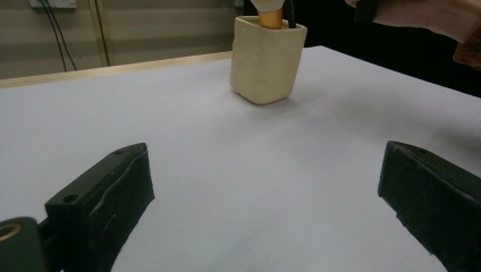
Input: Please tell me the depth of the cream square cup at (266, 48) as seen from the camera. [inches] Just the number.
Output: 12.2
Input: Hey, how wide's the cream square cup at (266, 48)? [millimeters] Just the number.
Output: 97
